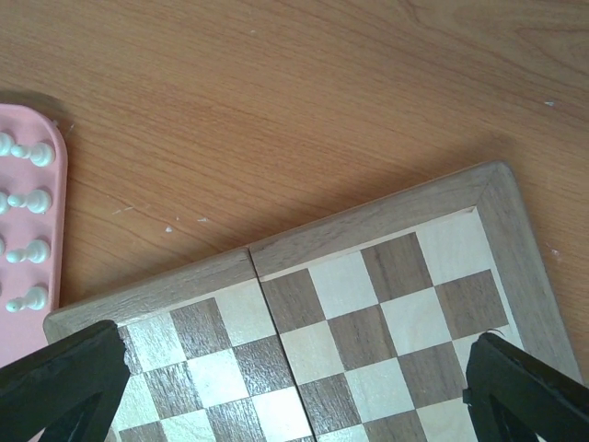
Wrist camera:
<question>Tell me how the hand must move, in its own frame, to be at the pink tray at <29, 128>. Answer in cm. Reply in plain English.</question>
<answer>The fingertips will meet the pink tray at <29, 128> after a gripper-frame move of 18.3 cm left, 2.3 cm up and 16.9 cm forward.</answer>
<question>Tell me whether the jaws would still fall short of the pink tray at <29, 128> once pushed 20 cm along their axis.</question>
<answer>no</answer>
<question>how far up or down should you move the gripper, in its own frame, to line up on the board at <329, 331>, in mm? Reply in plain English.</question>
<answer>The TCP, moving up or down in the tool frame to center on the board at <329, 331>, needs to go 68 mm down.</answer>
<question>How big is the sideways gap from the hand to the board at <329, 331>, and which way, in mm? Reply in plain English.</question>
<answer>The lateral offset of the board at <329, 331> from the gripper fingertips is 17 mm right.</answer>
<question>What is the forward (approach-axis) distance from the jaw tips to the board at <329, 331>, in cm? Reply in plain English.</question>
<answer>Measured along the approach axis, the fingertips are short of the board at <329, 331> by 8.1 cm.</answer>
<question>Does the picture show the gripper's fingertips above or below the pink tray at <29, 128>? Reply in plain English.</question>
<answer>The gripper's fingertips appear below the pink tray at <29, 128> in the picture.</answer>
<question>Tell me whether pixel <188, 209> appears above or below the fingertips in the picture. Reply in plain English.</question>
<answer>In the picture, pixel <188, 209> is above the fingertips.</answer>
